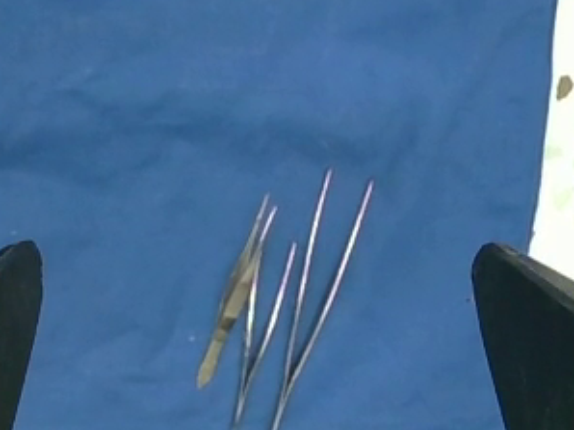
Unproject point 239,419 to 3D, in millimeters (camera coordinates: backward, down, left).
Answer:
(-380, 101, 24)

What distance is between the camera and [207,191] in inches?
13.25

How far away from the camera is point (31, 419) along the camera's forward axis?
14.10 inches

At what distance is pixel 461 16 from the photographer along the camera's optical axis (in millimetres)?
335

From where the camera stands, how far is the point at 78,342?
1.147ft

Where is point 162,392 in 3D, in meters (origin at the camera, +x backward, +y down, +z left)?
(-0.367, 0.085, 0.060)

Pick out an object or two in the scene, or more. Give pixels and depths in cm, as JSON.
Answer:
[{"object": "tweezers", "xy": [278, 301], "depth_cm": 36.2}]

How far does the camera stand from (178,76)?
31.6cm

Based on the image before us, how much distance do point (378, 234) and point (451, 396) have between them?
98mm

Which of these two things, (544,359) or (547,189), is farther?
(547,189)

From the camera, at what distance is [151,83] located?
0.314 m

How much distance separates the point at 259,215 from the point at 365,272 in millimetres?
61

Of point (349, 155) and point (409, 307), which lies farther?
point (409, 307)

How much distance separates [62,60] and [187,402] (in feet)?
0.568

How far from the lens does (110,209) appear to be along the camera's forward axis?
1.085 ft

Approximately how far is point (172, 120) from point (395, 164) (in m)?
0.104

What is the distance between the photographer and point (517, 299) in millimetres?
128

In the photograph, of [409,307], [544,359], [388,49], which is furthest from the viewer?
[409,307]
